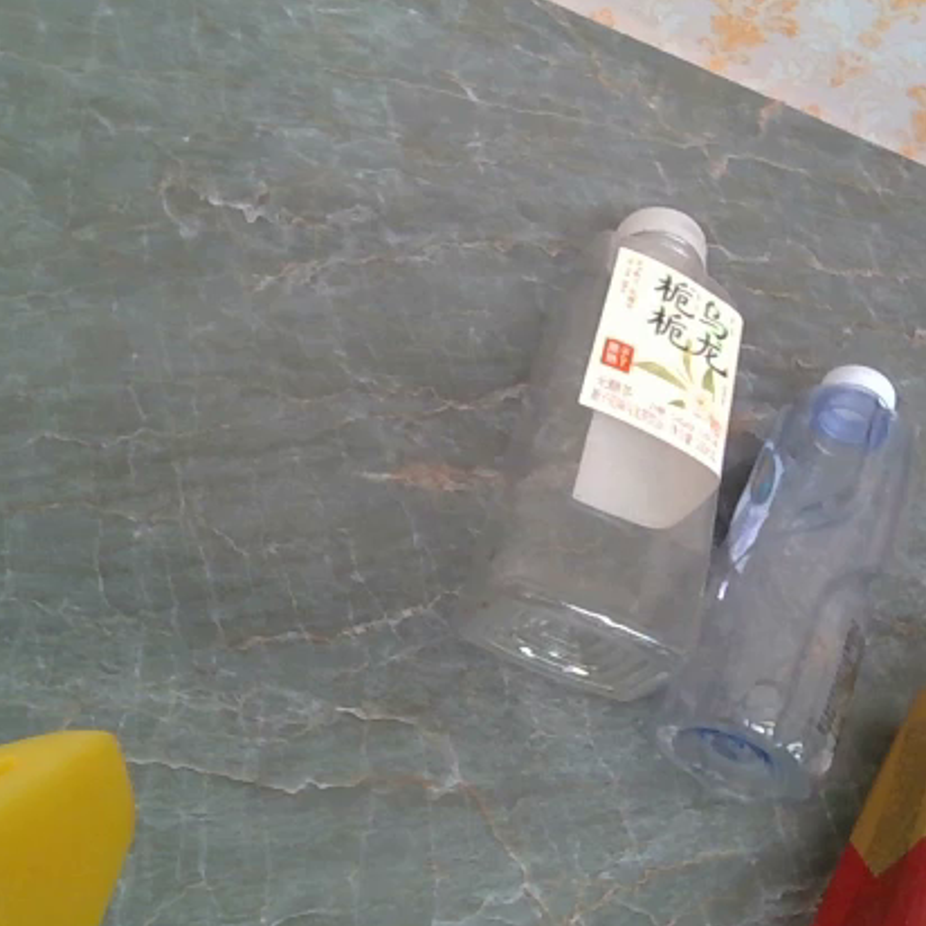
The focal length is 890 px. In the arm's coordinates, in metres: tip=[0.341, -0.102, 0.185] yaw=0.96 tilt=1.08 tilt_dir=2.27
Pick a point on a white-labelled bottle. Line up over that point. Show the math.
White-labelled bottle: pixel (583, 594)
Going straight down, the gripper lands at: (285, 912)
Gap right in the image: about 0.063 m
Gap up in the image: about 0.079 m
Image right, in the arm's axes = (cos(yaw), sin(yaw)) = (cos(0.96), sin(0.96)) = (0.574, 0.819)
Image up, in the arm's axes = (-sin(yaw), cos(yaw)) = (-0.819, 0.574)
Move = gap right * image right + gap up * image up = 0.063 * (0.574, 0.819) + 0.079 * (-0.819, 0.574) = (-0.029, 0.097) m
New position = tip + move = (0.341, -0.102) + (-0.029, 0.097) = (0.312, -0.005) m
Distance to move = sqrt((-0.029)^2 + 0.097^2) = 0.101 m
Lined up to begin with (within 0.02 m)? 0.101 >= 0.02, so no
